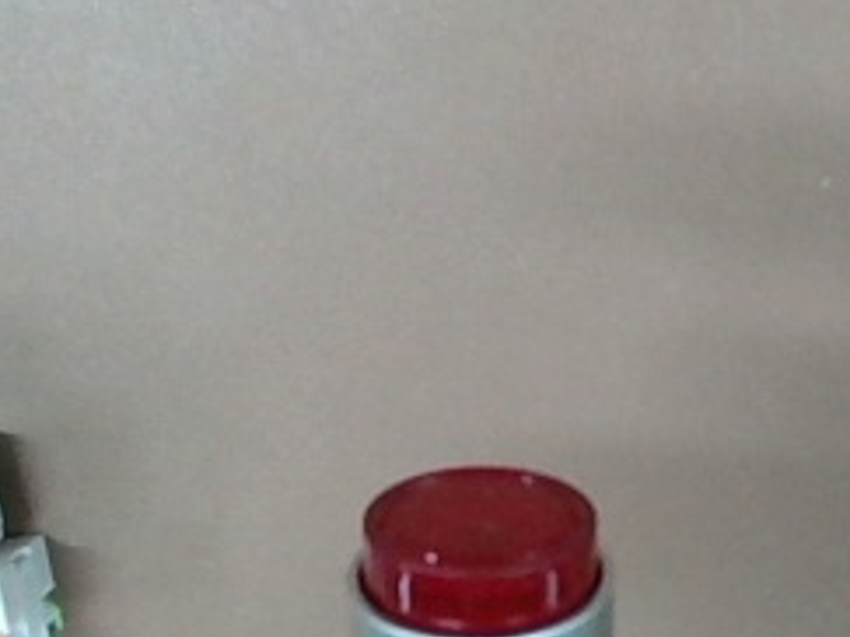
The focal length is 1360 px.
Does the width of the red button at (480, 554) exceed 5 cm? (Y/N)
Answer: N
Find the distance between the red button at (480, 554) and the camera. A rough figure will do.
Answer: Approximately 13 cm.
